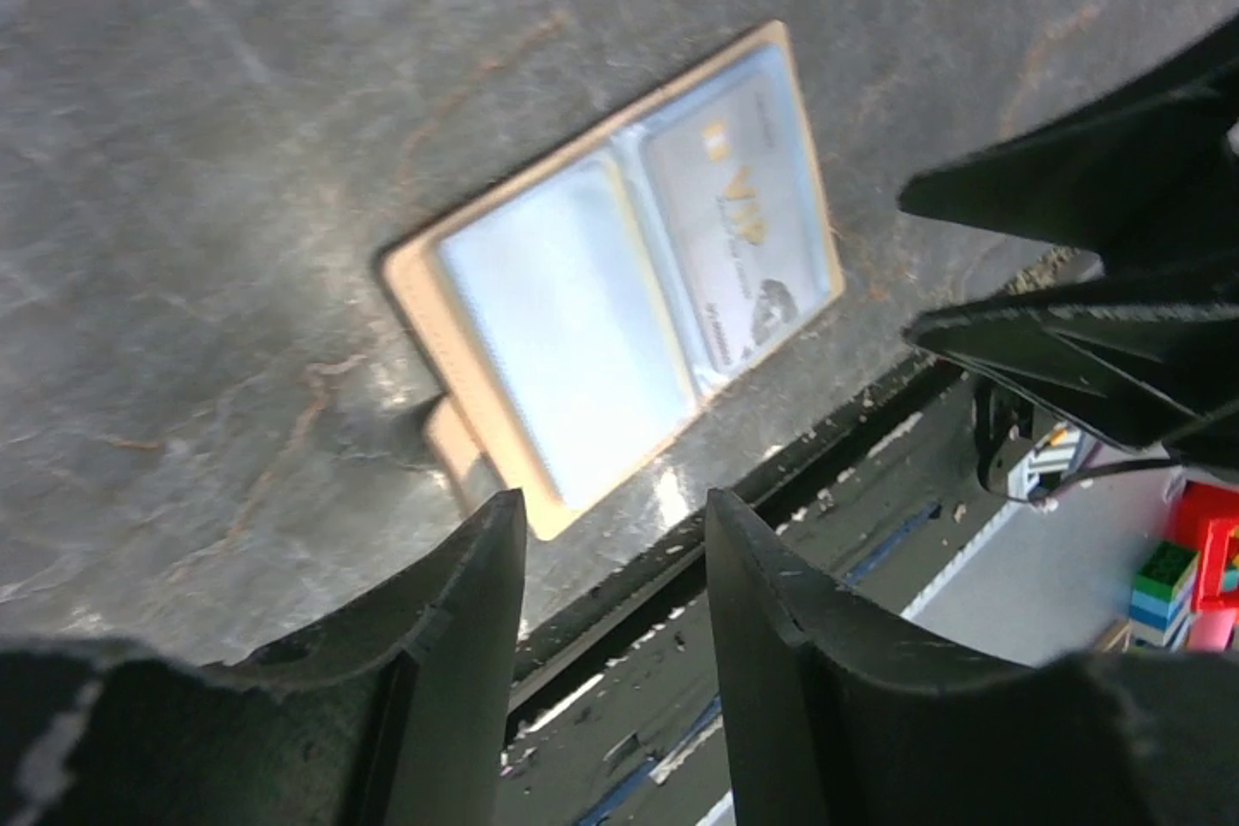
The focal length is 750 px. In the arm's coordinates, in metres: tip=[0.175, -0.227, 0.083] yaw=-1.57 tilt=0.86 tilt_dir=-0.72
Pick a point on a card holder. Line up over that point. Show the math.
Card holder: pixel (615, 293)
Going straight down, the gripper lands at: (451, 424)
Gap right in the picture ~ 0.053 m
Gap up in the picture ~ 0.033 m
Picture right, in the arm's axes = (cos(yaw), sin(yaw)) = (cos(-1.57), sin(-1.57)) = (0.001, -1.000)
Picture up, in the arm's axes = (-sin(yaw), cos(yaw)) = (1.000, 0.001)
Move = gap right * picture right + gap up * picture up = 0.053 * (0.001, -1.000) + 0.033 * (1.000, 0.001) = (0.033, -0.053) m
Goal = tip + move = (0.175, -0.227) + (0.033, -0.053) = (0.208, -0.280) m
Distance to move = sqrt(0.033**2 + (-0.053)**2) = 0.062 m
Lined up to begin with (within 0.02 m)? 0.062 >= 0.02, so no
